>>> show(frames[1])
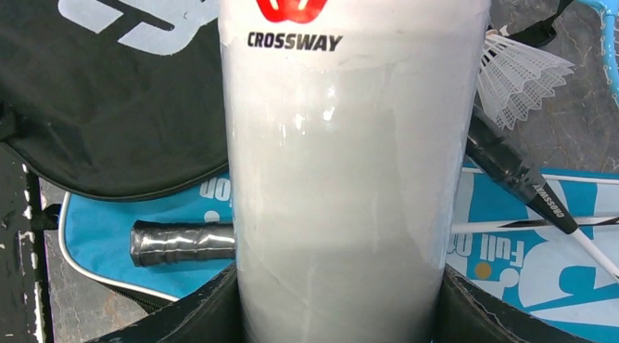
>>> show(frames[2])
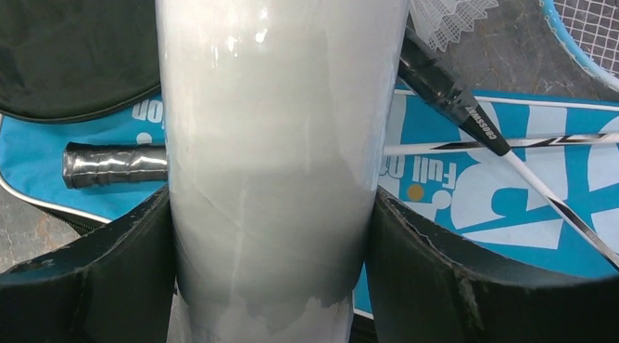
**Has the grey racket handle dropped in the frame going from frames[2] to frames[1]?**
Yes

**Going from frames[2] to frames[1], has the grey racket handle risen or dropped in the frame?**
Dropped

